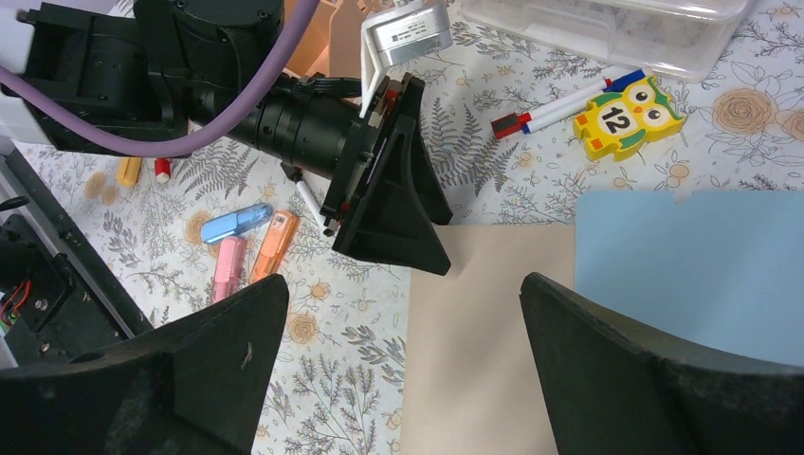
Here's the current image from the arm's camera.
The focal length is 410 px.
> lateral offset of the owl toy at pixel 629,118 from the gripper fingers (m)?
Right 0.177 m
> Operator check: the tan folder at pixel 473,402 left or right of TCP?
Right
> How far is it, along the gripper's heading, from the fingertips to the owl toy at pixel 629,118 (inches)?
7.6 in
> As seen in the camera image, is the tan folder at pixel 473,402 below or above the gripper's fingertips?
Below
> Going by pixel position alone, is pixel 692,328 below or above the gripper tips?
Below
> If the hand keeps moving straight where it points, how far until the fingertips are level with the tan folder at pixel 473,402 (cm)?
1.7 cm
